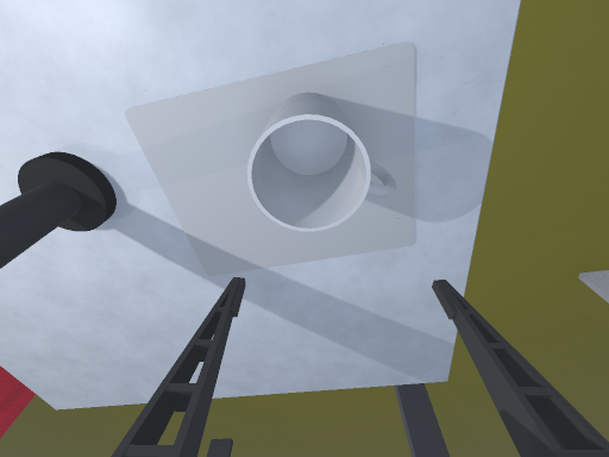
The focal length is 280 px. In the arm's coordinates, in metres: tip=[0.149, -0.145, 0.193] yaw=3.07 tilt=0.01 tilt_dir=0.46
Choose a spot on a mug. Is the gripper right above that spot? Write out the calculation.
Mug: pixel (312, 166)
Spot straight below the gripper: (321, 151)
Gap right in the image ~ -0.009 m
Gap up in the image ~ -0.016 m
Image right, in the arm's axes = (cos(yaw), sin(yaw)) = (cos(3.07), sin(3.07)) = (-0.997, 0.072)
Image up, in the arm's axes = (-sin(yaw), cos(yaw)) = (-0.072, -0.997)
Move = gap right * image right + gap up * image up = -0.009 * (-0.997, 0.072) + (-0.016) * (-0.072, -0.997) = (0.010, 0.015) m
Goal = tip + move = (0.149, -0.145) + (0.010, 0.015) = (0.159, -0.130) m
Length of the move = sqrt(0.010**2 + 0.015**2) = 0.018 m
Lined up (within 0.02 m)? 0.018 < 0.02, so yes
